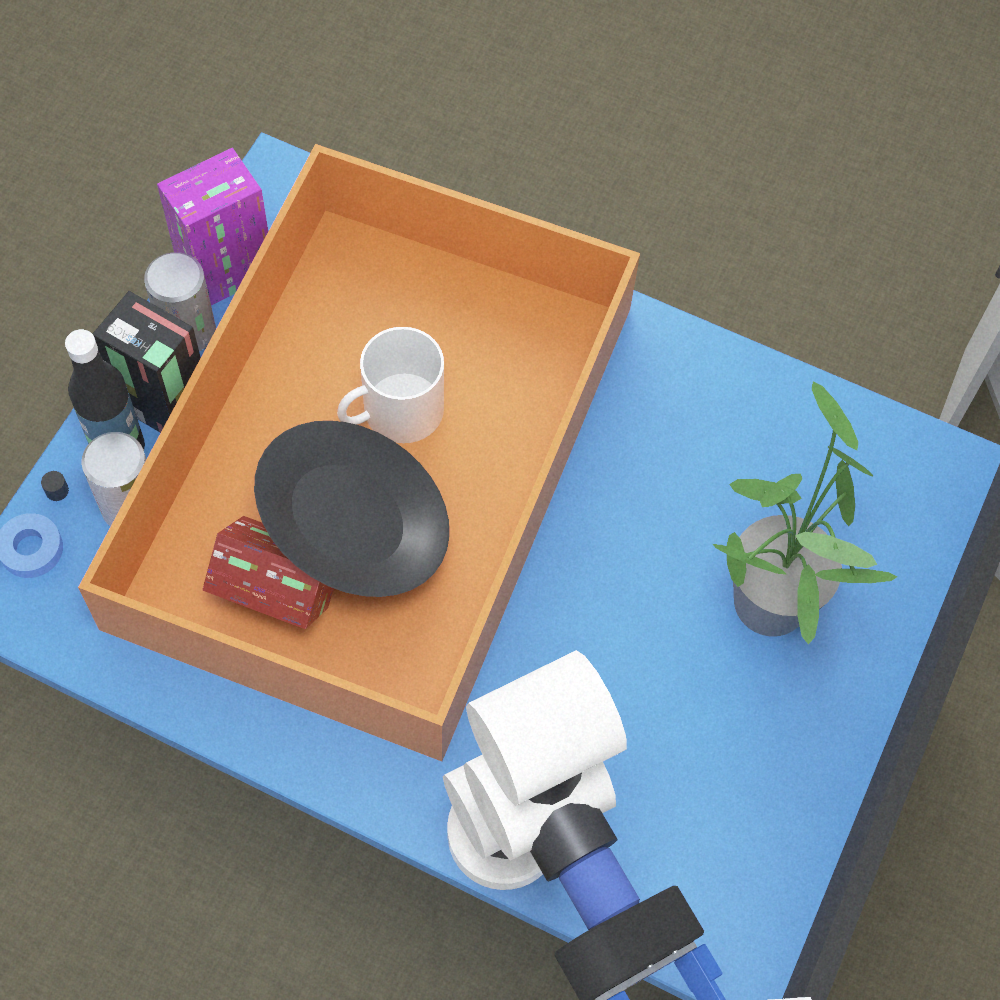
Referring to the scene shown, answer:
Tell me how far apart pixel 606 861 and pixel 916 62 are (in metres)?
2.068

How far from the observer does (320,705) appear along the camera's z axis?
182.9 cm

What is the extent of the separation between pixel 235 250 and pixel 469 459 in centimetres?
36.1

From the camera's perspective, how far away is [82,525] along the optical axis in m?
1.947

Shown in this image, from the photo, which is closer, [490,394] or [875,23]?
[490,394]

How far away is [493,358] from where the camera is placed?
6.728 feet

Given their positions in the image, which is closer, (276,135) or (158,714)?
(158,714)

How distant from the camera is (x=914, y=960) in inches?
94.22

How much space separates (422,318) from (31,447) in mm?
894

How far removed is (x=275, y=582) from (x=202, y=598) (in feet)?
0.395

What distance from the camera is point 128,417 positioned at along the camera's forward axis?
1903 mm

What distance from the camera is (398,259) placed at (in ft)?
6.910

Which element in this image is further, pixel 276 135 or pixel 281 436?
pixel 276 135

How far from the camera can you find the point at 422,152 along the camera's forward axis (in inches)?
116.20

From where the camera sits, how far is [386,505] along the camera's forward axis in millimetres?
1920

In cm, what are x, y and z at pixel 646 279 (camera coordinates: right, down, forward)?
(23.9, -36.0, 285.5)

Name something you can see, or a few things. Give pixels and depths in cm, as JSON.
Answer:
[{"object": "box", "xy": [263, 576], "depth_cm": 183.4}]

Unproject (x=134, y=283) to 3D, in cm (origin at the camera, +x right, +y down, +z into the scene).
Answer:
(-59.0, -34.9, 282.5)
